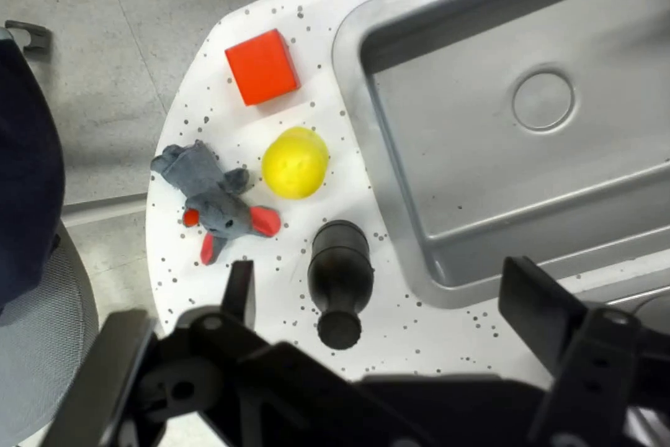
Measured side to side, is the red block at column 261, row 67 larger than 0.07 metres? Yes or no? no
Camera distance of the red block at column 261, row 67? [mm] 231
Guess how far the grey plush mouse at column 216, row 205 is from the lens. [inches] 9.6
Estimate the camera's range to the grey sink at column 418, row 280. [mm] 278
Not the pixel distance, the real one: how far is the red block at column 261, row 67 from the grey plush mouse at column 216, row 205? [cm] 7.5
